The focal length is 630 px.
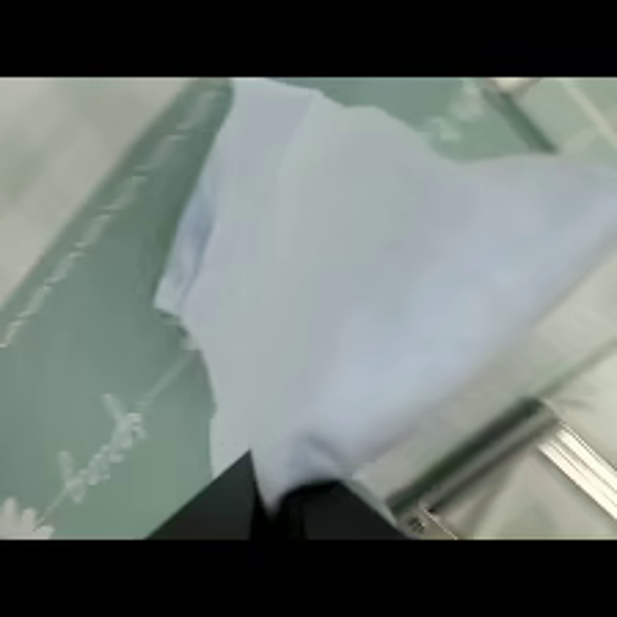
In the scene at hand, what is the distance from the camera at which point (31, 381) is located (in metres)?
0.50

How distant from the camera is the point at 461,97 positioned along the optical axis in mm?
375

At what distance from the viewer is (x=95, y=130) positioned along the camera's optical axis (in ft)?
1.47

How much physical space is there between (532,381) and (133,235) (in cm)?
29.0

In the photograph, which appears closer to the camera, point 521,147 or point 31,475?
point 521,147

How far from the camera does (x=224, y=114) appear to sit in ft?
1.37

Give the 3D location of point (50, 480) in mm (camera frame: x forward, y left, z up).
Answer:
(515, 177, -111)

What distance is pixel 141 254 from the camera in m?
0.46

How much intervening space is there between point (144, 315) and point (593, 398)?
1.012 feet

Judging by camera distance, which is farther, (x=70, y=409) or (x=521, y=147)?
(x=70, y=409)

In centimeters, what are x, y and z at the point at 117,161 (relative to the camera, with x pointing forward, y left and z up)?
(44.7, 10.7, 13.0)

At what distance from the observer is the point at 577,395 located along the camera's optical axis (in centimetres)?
40.3

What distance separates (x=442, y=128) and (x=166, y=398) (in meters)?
0.27

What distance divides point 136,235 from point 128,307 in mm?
53

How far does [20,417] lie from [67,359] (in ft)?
0.23

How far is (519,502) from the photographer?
0.43m

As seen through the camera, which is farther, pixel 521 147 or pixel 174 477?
pixel 174 477

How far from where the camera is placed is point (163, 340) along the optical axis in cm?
46.5

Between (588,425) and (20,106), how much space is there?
44.8 cm

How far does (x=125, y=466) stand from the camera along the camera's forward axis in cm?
49.8

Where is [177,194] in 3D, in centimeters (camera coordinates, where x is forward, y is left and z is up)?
(43.8, 6.3, 10.4)
